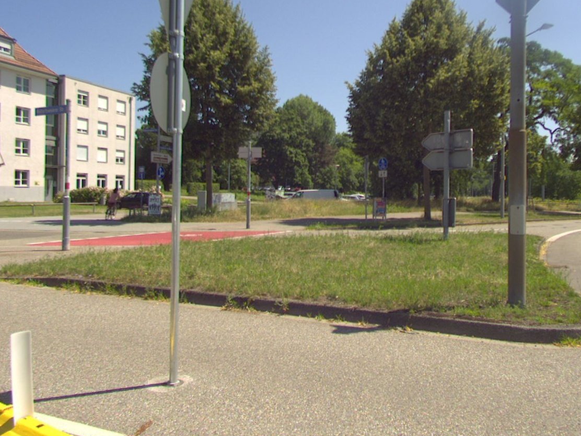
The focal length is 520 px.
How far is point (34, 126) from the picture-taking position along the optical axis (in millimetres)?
48023

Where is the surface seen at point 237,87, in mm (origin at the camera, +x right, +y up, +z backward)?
(-2680, 6481, -26524)

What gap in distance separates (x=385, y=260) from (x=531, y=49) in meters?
5.18

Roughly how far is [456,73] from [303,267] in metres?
16.5

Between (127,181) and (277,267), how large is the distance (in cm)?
5504

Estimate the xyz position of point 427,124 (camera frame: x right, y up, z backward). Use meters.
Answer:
(6.30, 4.16, -23.38)

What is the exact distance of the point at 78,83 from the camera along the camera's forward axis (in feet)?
173

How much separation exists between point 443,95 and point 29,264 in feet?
59.4

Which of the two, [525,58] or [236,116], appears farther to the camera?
[236,116]

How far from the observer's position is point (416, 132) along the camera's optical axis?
25.9 meters

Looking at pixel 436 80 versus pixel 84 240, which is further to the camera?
pixel 436 80

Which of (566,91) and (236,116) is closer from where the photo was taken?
(236,116)

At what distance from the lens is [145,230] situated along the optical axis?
2136cm

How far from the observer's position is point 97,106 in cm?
5528

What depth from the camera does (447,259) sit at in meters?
9.85

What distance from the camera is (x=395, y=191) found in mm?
39472

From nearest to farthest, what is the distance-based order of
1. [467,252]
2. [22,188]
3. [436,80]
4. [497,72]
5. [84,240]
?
[467,252]
[84,240]
[436,80]
[497,72]
[22,188]

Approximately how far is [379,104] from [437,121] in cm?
343

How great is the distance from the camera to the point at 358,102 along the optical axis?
2592 cm

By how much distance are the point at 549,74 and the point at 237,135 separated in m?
26.2

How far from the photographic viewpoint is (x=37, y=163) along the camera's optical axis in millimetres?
48464

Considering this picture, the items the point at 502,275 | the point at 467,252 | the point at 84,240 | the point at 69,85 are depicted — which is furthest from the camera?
the point at 69,85

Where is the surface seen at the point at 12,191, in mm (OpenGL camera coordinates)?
(-23861, 2284, -46170)
